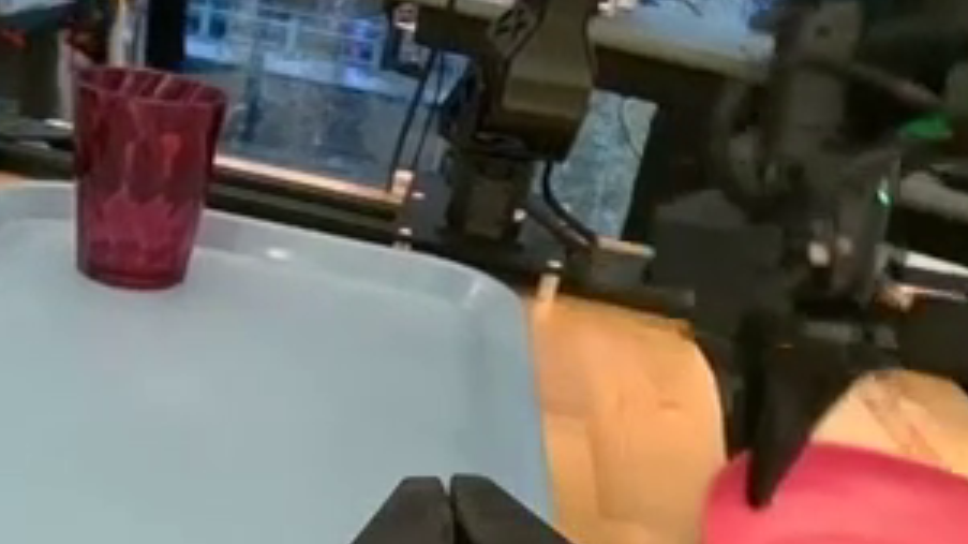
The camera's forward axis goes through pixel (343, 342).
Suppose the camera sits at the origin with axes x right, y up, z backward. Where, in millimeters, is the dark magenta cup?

(-108, 126, -587)

